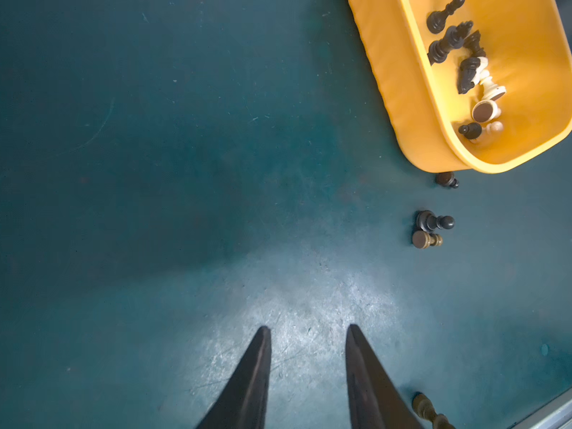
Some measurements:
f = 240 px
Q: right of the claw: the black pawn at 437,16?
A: Yes
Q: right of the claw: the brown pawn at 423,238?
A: Yes
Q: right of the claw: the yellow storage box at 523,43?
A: Yes
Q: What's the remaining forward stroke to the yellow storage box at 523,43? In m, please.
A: 0.210 metres more.
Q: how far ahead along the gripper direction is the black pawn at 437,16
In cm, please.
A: Around 23.0 centimetres forward.
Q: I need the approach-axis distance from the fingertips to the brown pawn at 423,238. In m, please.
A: 0.120 metres along the approach axis.
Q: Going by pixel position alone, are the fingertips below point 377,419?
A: No.
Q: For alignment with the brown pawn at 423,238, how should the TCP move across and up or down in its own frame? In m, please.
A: Move the gripper 0.105 metres right and 0.032 metres down.
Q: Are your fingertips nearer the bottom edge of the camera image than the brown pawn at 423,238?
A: Yes.
